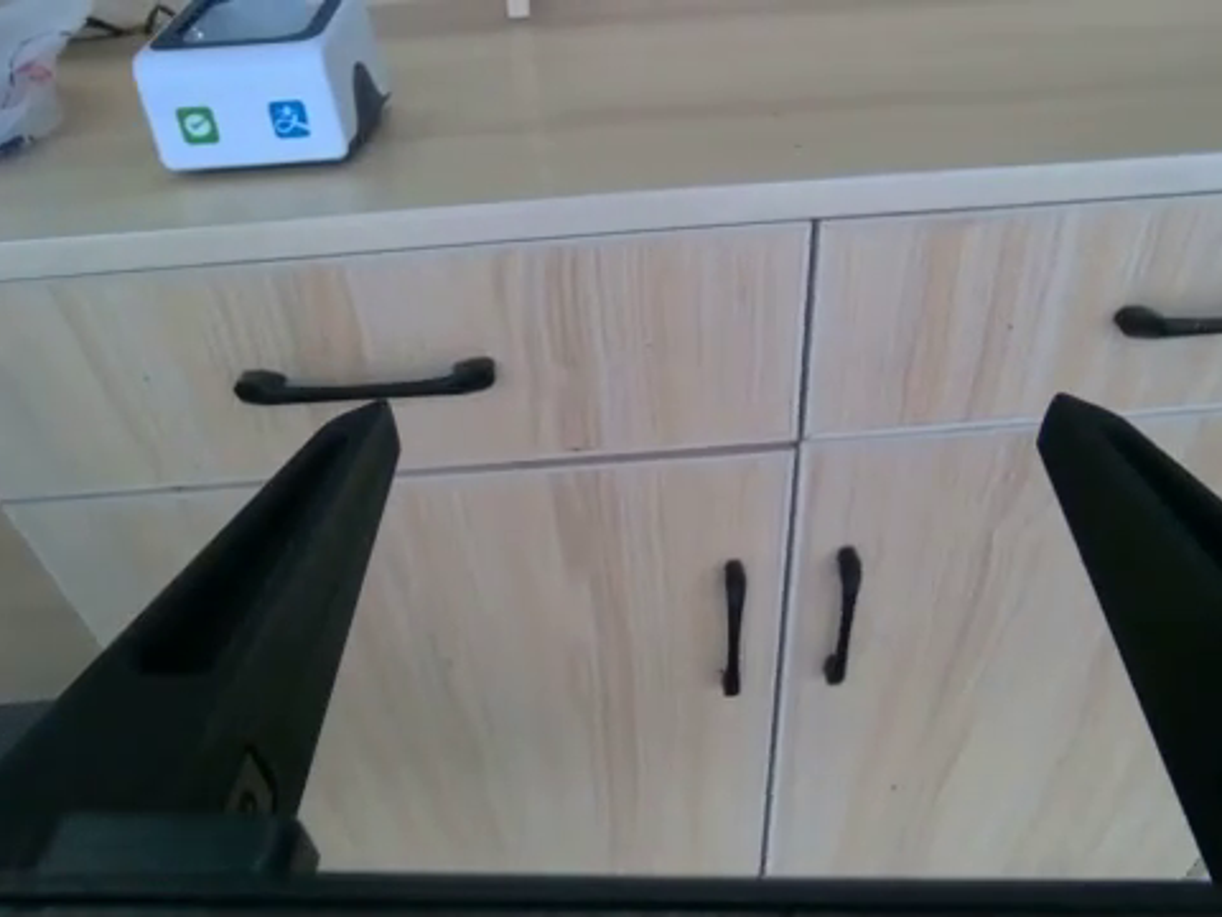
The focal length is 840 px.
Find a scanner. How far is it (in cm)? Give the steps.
Location: (255, 82)
Edge pixels: (139, 90), (386, 73)
Apparent span = √((386 − 139)² + (90 − 73)²) = 248 px
True span ≈ 12.6 cm
Depth = focal length × true span ÷ apparent span = 840 × 12.6 ÷ 248 = 42.7 cm
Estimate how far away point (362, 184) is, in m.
0.41
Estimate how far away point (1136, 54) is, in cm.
52.2
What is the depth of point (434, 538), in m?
0.51
